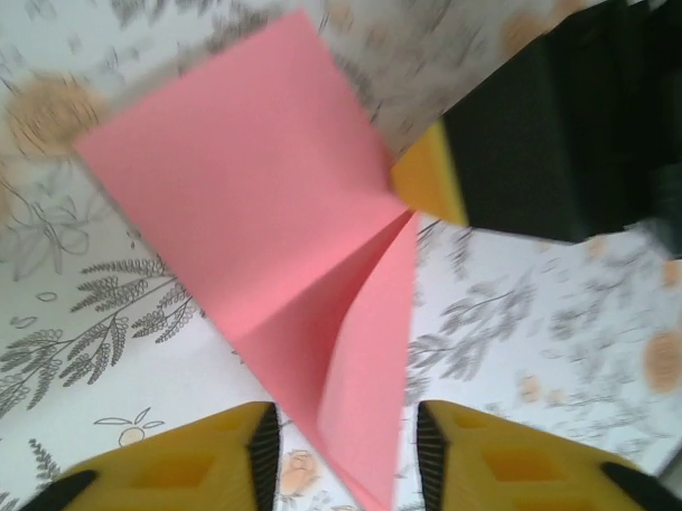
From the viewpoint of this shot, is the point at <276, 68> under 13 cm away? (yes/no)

no

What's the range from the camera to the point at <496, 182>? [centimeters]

13.1 cm

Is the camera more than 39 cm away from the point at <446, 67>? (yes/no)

no

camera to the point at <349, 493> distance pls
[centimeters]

18.6 cm

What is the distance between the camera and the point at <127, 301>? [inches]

6.2 in

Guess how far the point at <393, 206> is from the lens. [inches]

7.6 in

